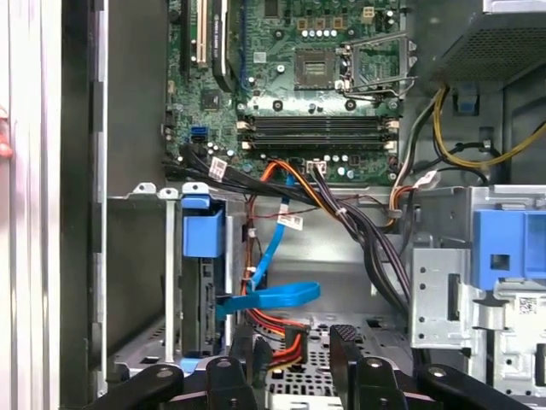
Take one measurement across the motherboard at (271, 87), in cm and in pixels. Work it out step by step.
Physical size: about 24.5 cm
Opposite edges: (167, 84), (404, 93)
Size in the image = sqrt((404 - 167)^2 + (93 - 84)^2) = 237 px
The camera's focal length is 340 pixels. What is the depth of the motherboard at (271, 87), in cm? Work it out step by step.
Distance = focal length * physical size / size in the image = 340 * 24.5 / 237 = 35.1 cm
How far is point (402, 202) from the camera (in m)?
0.33
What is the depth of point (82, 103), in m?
0.21
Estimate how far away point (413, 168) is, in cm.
35.3
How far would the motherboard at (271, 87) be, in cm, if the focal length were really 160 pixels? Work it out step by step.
Distance = focal length * physical size / size in the image = 160 * 24.5 / 237 = 16.5 cm
